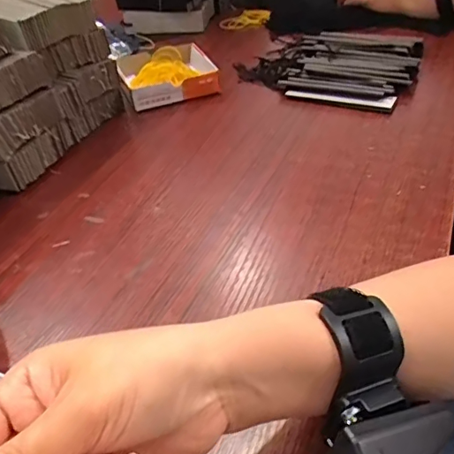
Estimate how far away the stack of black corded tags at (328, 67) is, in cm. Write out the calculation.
Endpoints: (235, 64), (416, 81)
Physical size ≈ 24.0 cm
Apparent size = sqrt((416 - 235)^2 + (81 - 64)^2) = 182 px
Focal length ≈ 500 px
Distance from the camera = focal length * physical size / apparent size = 500 * 24.0 / 182 = 65.9 cm
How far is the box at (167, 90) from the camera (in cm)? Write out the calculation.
Endpoints: (124, 86), (215, 64)
Physical size ≈ 12.1 cm
Apparent size = sqrt((215 - 124)^2 + (86 - 64)^2) = 94 px
Distance from the camera = focal length * physical size / apparent size = 500 * 12.1 / 94 = 64.4 cm
